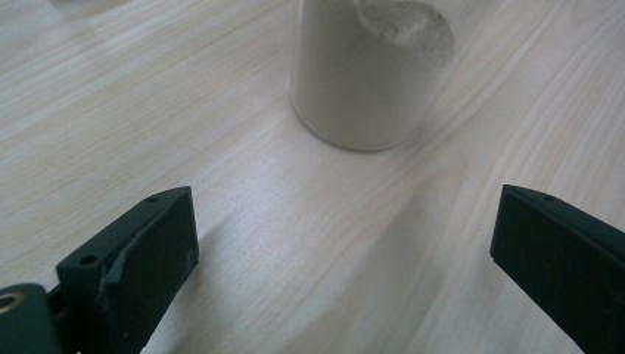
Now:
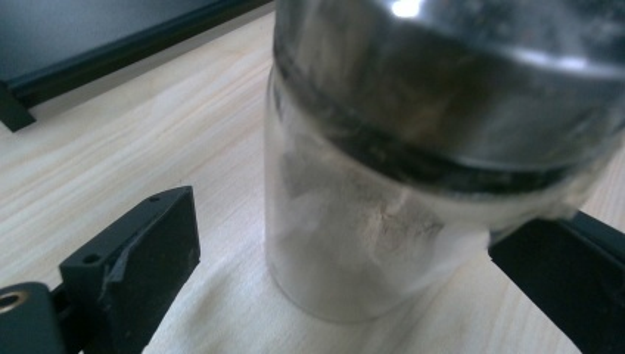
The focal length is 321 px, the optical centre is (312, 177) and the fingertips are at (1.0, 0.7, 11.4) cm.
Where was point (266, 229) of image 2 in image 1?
[291, 81]
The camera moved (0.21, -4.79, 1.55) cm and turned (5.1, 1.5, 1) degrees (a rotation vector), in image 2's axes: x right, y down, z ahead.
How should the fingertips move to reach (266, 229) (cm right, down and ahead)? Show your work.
Same point in image 1: (291, 81)
Lens distortion: small
With the camera's turn undone = (291, 81) rotated by (-5.1, -1.5, -1) degrees = (282, 112)
Parallax in y = 112 - 229 = -117 px
Pixels from centre = 112 - 177 = -65 px
Depth = (focal length · move down - pixels from centre · move ahead) / parallax = (321 · (-4.79) - (-65) · 1.55) / (-117) = (-1537.59 - (-100.75)) / (-117) = -1436.84 / (-117) = 12.3 cm
Right of the camera = (x - centre x) · depth / focal length = (266 - 312) · 12.3 / 321 = -1.8 cm
Down from the camera = (y - centre y) · depth / focal length = (229 - 177) · 12.3 / 321 = 2.0 cm
Offset = (right, down, depth) - fingertips = (-1.8, 2.0, 12.3) - (1.0, 0.7, 11.4) = (-2.8, 1.3, 0.9) cm
Between the fingers? maybe
